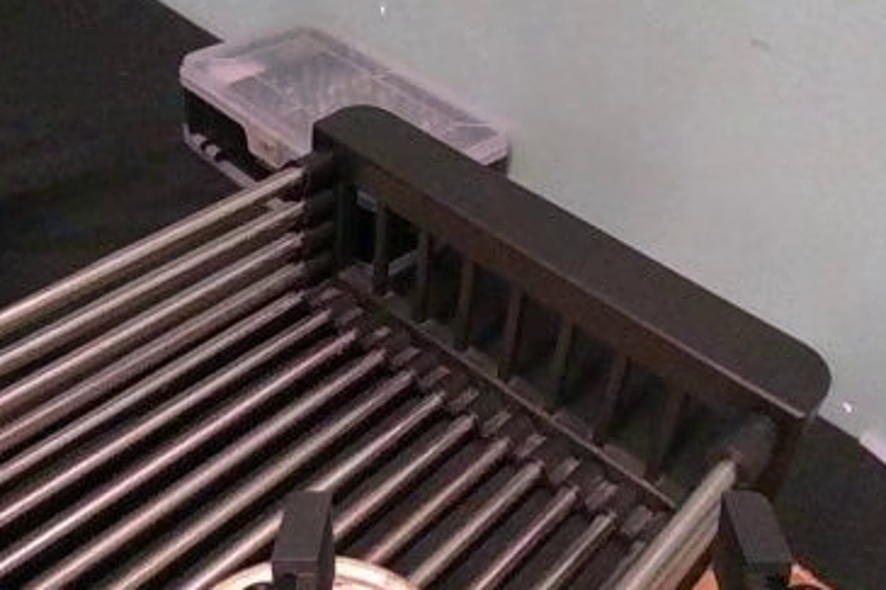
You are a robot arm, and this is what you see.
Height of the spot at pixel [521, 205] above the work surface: 87 millimetres
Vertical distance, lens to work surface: 284 millimetres
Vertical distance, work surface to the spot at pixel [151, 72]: 0 millimetres
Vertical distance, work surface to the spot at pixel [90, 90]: 0 millimetres
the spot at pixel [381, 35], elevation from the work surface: 59 millimetres
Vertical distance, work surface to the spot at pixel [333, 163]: 75 millimetres
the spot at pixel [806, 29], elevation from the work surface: 151 millimetres
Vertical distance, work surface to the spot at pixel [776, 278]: 49 millimetres
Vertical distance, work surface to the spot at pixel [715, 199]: 69 millimetres
